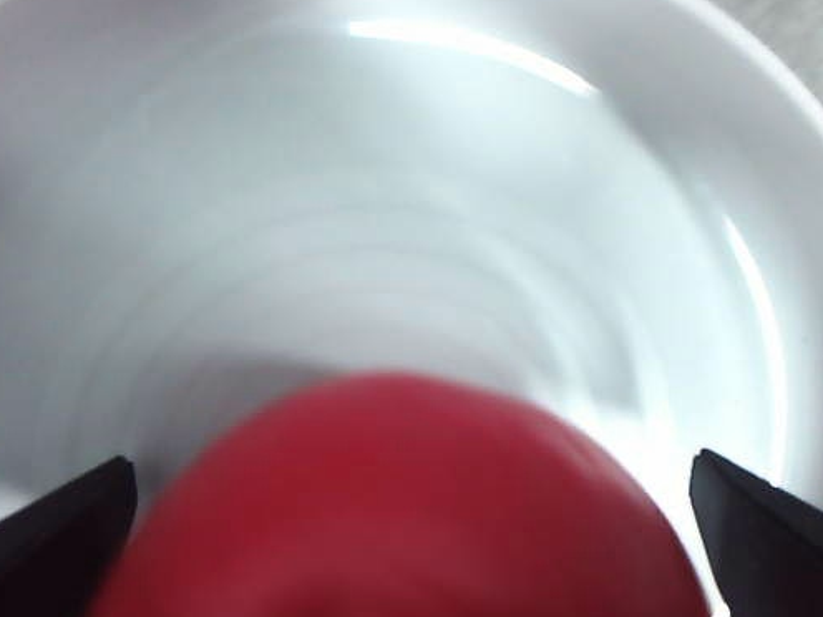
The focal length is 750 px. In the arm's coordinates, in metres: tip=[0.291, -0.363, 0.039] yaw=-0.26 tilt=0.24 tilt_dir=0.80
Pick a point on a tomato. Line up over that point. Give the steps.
Tomato: pixel (404, 561)
Where the gripper would land: (421, 475)
Error right in the picture ≈ -0.006 m
Error up in the picture ≈ 0.002 m
Picture right, in the arm's axes = (cos(yaw), sin(yaw)) = (cos(-0.26), sin(-0.26)) = (0.966, -0.257)
Picture up, in the arm's axes = (-sin(yaw), cos(yaw)) = (0.257, 0.966)
Move = error right × picture right + error up × picture up = -0.006 × (0.966, -0.257) + 0.002 × (0.257, 0.966) = (-0.005, 0.003) m
Target = tip + move = (0.291, -0.363) + (-0.005, 0.003) = (0.286, -0.360) m
Distance to move = √((-0.005)² + 0.003²) = 0.006 m
Lined up to begin with (within 0.02 m)? 0.006 < 0.02, so yes
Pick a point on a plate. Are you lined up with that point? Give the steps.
Plate: pixel (372, 143)
Where the gripper would land: (421, 475)
Error right in the picture ≈ -0.006 m
Error up in the picture ≈ 0.054 m
Picture right, in the arm's axes = (cos(yaw), sin(yaw)) = (cos(-0.26), sin(-0.26)) = (0.966, -0.257)
Picture up, in the arm's axes = (-sin(yaw), cos(yaw)) = (0.257, 0.966)
Move = error right × picture right + error up × picture up = -0.006 × (0.966, -0.257) + 0.054 × (0.257, 0.966) = (0.008, 0.054) m
Target = tip + move = (0.291, -0.363) + (0.008, 0.054) = (0.299, -0.309) m
Distance to move = √(0.008² + 0.054²) = 0.055 m
Lined up (within 0.02 m)? 0.055 ≥ 0.02, so no
